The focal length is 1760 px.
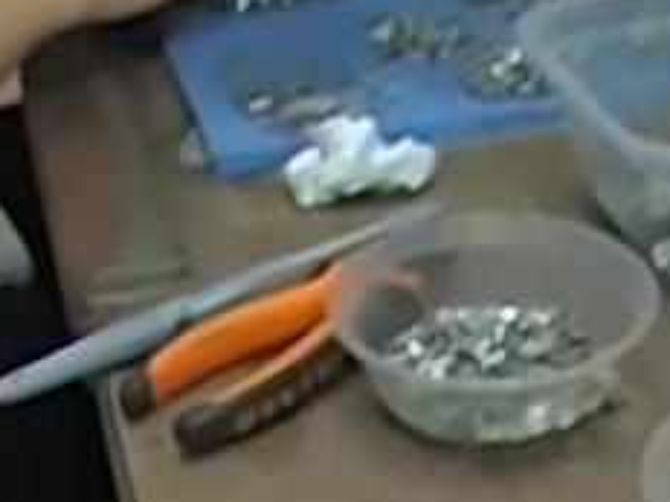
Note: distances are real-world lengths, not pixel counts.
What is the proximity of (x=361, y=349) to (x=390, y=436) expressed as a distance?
1.29 inches

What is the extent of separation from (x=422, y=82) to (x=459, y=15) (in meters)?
0.056

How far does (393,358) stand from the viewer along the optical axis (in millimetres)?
628

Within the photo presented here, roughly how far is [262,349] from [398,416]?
0.066 m

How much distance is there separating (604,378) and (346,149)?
0.205 meters

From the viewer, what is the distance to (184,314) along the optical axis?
2.166 ft

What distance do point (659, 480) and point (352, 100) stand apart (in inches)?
14.09

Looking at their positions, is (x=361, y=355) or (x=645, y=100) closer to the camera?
(x=361, y=355)

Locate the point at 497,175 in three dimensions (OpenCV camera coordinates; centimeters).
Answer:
(7.3, -3.4, 79.0)

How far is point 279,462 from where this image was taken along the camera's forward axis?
613 millimetres

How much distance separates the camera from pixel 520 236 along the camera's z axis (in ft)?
2.180

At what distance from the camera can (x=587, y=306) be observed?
63.6 cm

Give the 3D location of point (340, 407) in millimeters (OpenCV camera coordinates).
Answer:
(2, 56, 632)

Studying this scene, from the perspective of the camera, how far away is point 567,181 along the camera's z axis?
79.3 cm

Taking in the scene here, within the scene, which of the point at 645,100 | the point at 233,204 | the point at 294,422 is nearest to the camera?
the point at 294,422

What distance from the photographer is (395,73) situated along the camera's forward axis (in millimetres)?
872

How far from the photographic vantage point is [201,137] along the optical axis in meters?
0.806

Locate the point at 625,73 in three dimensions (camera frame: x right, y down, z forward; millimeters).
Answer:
(144, -88, 866)

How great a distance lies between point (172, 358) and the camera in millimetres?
648

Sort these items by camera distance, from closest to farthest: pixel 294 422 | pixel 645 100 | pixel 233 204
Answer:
pixel 294 422 → pixel 233 204 → pixel 645 100

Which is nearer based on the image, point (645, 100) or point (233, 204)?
point (233, 204)

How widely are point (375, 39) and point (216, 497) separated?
349 mm
